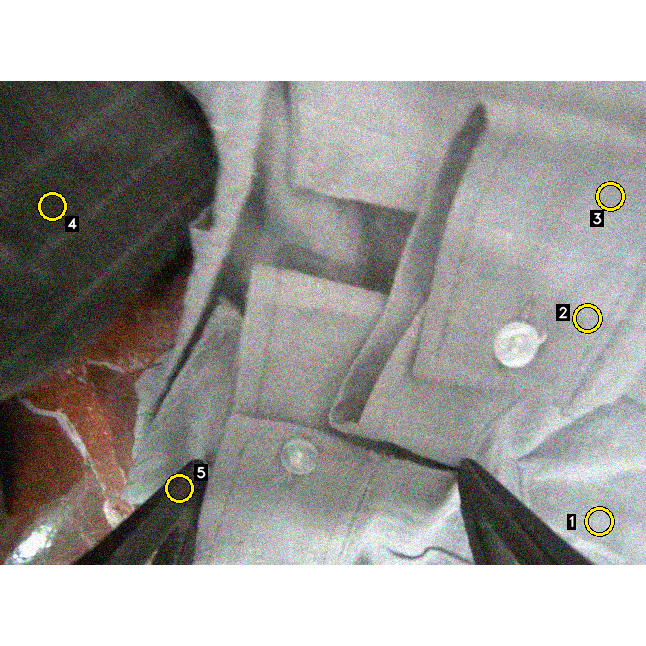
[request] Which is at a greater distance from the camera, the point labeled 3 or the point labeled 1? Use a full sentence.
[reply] Checking the point labeled 3 against the point labeled 1, the farther from the camera turns out to be the point labeled 1.
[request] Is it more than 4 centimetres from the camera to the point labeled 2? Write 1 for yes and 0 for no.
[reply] 1
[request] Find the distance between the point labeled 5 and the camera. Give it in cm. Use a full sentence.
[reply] From where the picture was taken, the point labeled 5 is about 8.2 centimetres away.
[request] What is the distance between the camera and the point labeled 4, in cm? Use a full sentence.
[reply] The camera is separated from the point labeled 4 by 6.4 centimetres.
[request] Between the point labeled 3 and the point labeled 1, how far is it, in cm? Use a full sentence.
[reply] The point labeled 1 and the point labeled 3 sit about 11.0 centimetres from each other.
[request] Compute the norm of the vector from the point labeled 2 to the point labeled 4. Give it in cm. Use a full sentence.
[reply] The distance from the point labeled 2 to the point labeled 4 is 13.8 centimetres.
